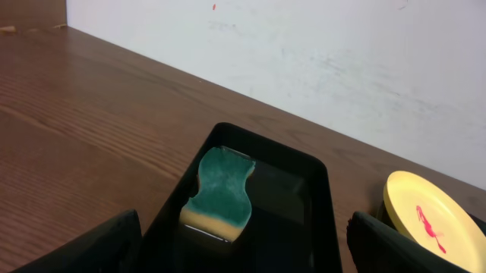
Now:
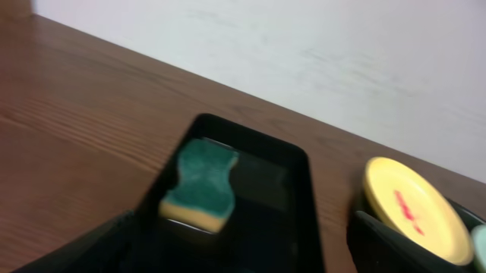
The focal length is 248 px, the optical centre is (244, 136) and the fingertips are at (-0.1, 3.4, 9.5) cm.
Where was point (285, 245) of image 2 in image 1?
[302, 256]
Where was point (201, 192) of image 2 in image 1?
[219, 200]
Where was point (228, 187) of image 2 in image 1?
[245, 197]
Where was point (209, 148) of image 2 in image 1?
[227, 157]
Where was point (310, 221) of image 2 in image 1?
[327, 233]
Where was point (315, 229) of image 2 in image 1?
[333, 242]
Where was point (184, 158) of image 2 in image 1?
[203, 166]
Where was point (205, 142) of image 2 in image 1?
[224, 151]
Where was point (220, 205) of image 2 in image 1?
[238, 214]
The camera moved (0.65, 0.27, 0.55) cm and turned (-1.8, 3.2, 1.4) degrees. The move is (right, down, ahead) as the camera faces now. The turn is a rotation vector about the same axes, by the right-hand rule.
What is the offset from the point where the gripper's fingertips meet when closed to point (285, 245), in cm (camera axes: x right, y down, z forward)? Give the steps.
Same point in image 1: (302, 256)
Lens distortion: small
Without the rotation = (302, 256) rotated by (1.8, -3.2, -1.4) degrees = (290, 244)
Shift in x = 290 − 285 = 5 px, too small to triangulate
Depth by eye ≈ 28.7 cm
Right of the camera = (x − centre x) × depth / focal length = (285 − 244) × 28.7 / 248 = 4.7 cm
Down from the camera = (y − centre y) × depth / focal length = (245 − 136) × 28.7 / 248 = 12.6 cm
Offset = (right, down, depth) − fingertips = (4.7, 12.6, 28.7) − (-0.1, 3.4, 9.5) = (4.8, 9.2, 19.2) cm
Would the fingertips close on that exact spot? no
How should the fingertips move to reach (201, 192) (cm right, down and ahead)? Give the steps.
Same point in image 1: (219, 200)
Lens distortion: small
Without the rotation = (219, 200) rotated by (1.8, -3.2, -1.4) degrees = (207, 193)
Shift in x = 207 − 201 = 6 px, too small to triangulate
Depth by eye ≈ 27.1 cm
Right of the camera = (x − centre x) × depth / focal length = (201 − 244) × 27.1 / 248 = -4.7 cm
Down from the camera = (y − centre y) × depth / focal length = (192 − 136) × 27.1 / 248 = 6.1 cm
Offset = (right, down, depth) − fingertips = (-4.7, 6.1, 27.1) − (-0.1, 3.4, 9.5) = (-4.6, 2.7, 17.6) cm
Would the fingertips close on that exact spot? no
